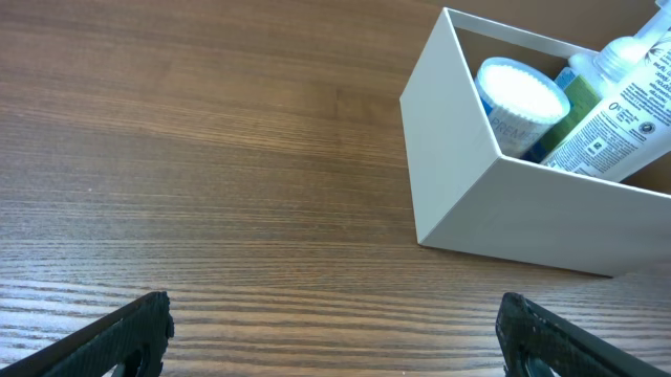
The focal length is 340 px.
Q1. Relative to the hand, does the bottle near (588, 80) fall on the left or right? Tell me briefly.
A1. The bottle near (588, 80) is positioned to the gripper's right.

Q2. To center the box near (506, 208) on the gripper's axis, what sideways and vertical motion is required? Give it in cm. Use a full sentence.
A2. The gripper should go 10.9 cm to the right and 3.4 cm down.

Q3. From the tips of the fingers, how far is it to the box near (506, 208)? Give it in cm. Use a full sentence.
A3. The gap between the jaw tips and the box is about 16.5 cm.

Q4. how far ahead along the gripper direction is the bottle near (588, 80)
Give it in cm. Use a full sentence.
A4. Along where the gripper points, the separation between its tips and the bottle near (588, 80) is 23.1 cm.

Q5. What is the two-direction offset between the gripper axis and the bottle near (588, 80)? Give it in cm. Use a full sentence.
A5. The gripper should go 21.6 cm to the right and 2.9 cm up.

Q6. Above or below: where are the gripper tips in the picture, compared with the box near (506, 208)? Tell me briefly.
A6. The gripper tips appear below the box near (506, 208) in the picture.

